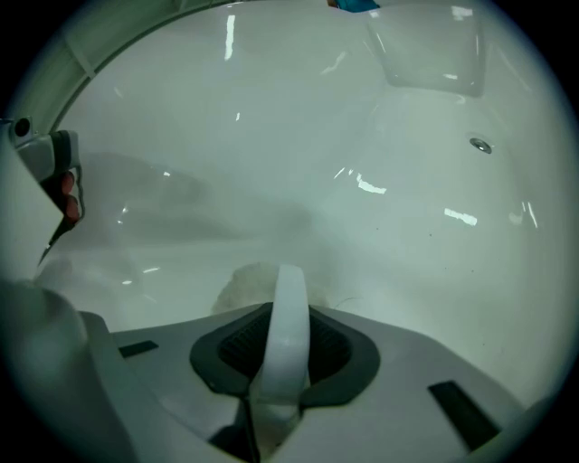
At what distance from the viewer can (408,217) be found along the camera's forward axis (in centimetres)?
22.5

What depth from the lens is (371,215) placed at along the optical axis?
22.8 cm

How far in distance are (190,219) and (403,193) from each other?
39.2 cm

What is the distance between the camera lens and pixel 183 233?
17.9 cm

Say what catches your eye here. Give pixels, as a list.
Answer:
- cloth [248, 288]
- drain [481, 146]

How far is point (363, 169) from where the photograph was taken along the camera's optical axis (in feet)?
0.849

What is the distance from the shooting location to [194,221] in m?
0.184

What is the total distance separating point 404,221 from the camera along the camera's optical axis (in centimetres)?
22.6

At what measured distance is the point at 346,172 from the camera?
0.843 feet

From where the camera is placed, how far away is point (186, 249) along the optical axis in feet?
0.591

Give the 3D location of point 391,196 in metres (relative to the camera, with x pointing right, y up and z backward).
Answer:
(0.200, 0.076, -0.226)

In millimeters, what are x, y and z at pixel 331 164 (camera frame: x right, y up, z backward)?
(89, 149, -259)
